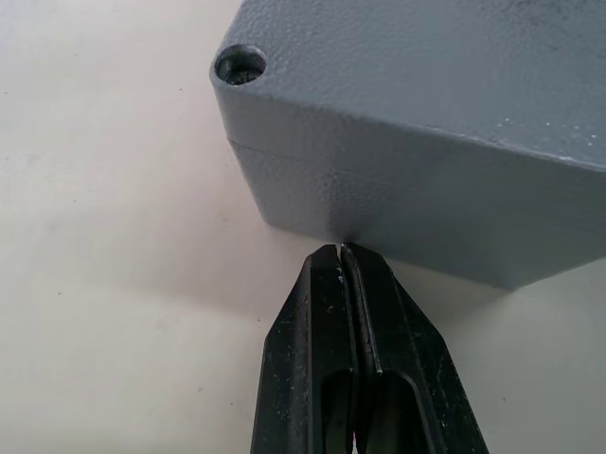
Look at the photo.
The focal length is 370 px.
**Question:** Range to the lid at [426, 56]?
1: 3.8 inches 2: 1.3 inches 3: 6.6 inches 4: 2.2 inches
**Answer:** 4

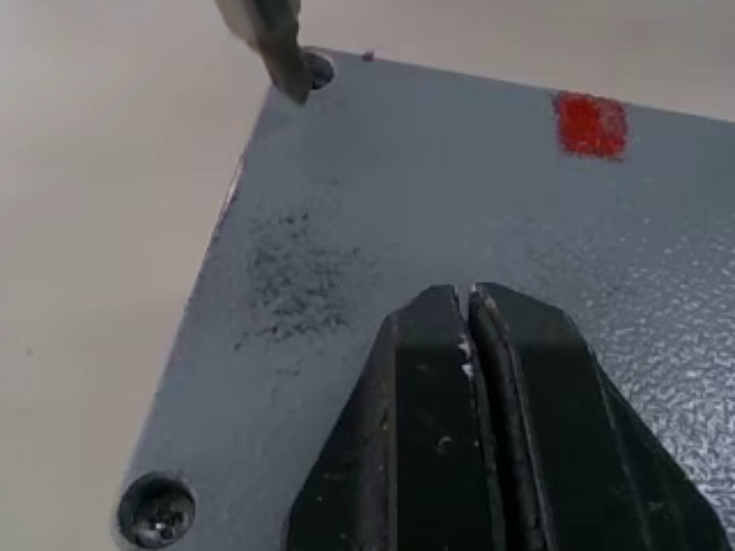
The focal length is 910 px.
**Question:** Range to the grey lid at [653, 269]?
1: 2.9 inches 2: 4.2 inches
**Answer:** 2

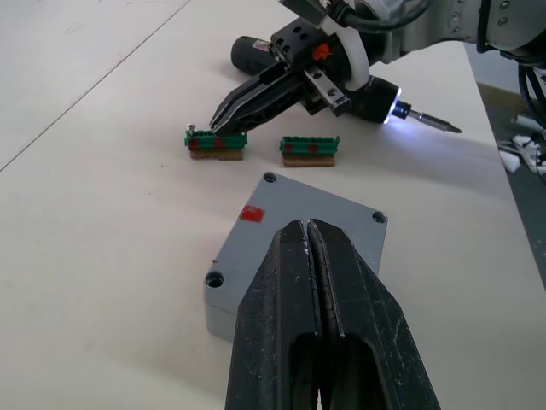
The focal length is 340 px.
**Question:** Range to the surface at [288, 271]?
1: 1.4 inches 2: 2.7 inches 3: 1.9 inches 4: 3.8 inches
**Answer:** 2

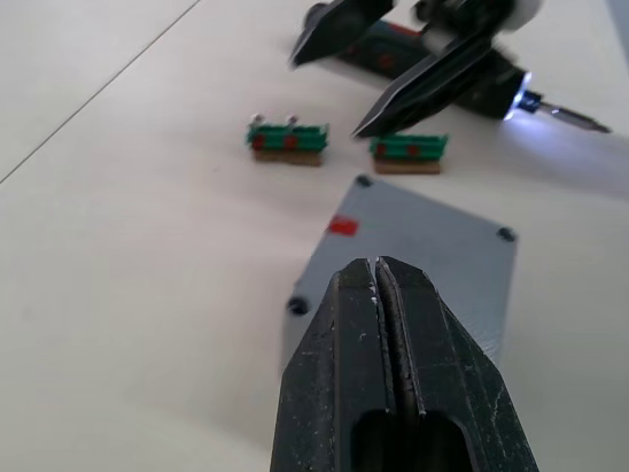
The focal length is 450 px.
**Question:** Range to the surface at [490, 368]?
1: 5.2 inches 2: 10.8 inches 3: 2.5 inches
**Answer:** 3

